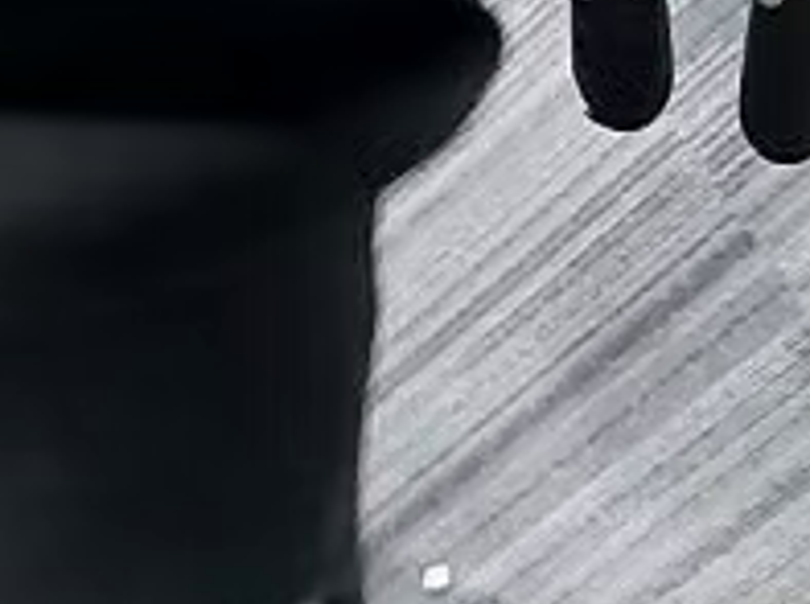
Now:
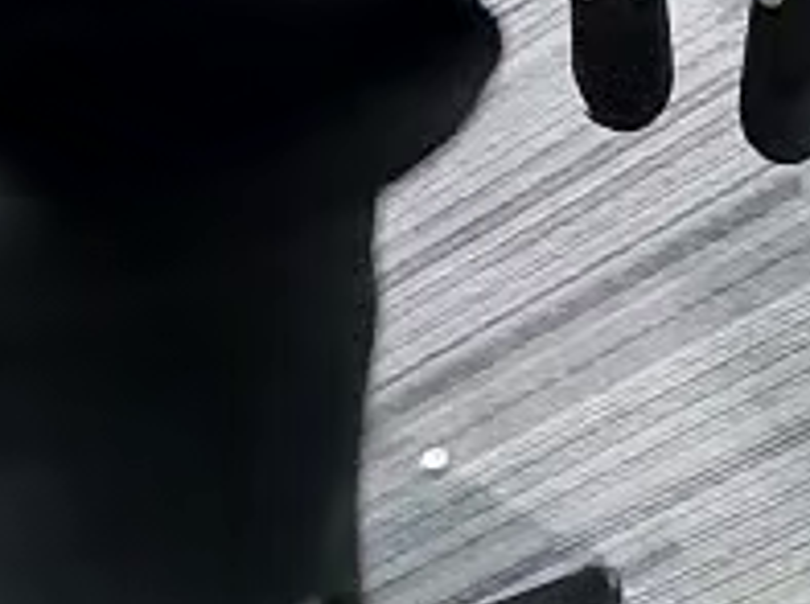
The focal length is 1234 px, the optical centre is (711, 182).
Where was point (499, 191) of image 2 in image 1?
[458, 295]
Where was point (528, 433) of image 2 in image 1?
[528, 534]
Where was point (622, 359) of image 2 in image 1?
[608, 443]
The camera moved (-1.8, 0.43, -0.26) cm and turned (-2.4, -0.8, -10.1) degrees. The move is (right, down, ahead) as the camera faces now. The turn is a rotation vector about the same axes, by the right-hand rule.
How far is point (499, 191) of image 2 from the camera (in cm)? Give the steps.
Match in image 1: (458, 295)
Lens distortion: small
Without the rotation = (458, 295) rotated by (2.4, 0.8, 10.1) degrees = (465, 199)
Disparity in x = 465 - 499 = -34 px
Pixels from centre = 465 - 711 = -246 px
Depth = (focal length * move right - pixels from centre * move ahead) / disparity = (1234 * (-1.8) - (-246) * (-0.26)) / (-34) = (-2221.2 - 63.96) / (-34) = -2285.16 / (-34) = 67.2 cm
